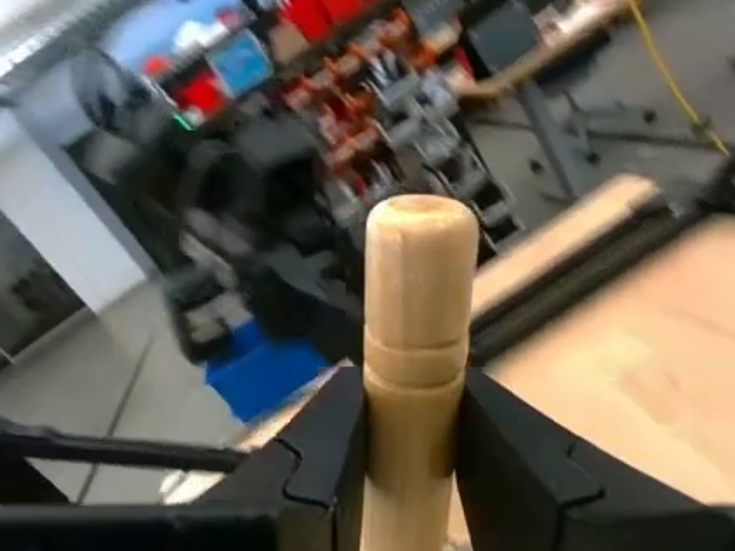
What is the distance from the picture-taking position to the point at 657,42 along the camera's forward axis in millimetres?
3834

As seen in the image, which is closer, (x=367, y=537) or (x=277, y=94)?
(x=367, y=537)

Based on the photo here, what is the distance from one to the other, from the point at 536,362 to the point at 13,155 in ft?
18.627

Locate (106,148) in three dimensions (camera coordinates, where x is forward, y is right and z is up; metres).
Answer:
(0.340, -0.160, 0.078)

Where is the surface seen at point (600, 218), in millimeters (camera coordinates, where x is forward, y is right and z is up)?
(665, 271, 66)

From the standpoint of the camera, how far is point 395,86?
2033 millimetres

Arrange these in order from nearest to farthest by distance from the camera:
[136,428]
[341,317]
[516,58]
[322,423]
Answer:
[322,423] → [341,317] → [516,58] → [136,428]

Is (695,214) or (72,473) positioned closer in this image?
(695,214)

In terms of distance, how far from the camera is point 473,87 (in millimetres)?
2088

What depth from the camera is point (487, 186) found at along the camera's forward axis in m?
2.226

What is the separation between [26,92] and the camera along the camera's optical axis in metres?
4.814

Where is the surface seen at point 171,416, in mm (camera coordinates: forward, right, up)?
(3047, -1091, -781)

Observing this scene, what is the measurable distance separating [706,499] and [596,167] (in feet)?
8.896

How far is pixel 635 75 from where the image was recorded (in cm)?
349.3

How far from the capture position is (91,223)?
5.294m

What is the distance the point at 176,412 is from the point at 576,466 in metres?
3.258

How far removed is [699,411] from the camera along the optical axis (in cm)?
39.8

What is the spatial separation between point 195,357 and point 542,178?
288.1cm

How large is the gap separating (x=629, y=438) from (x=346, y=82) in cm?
185.2

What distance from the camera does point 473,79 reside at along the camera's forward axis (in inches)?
83.16

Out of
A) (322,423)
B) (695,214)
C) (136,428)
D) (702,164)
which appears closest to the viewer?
(322,423)

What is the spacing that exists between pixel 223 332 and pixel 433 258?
26.9 centimetres

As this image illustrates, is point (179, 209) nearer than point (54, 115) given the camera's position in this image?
Yes
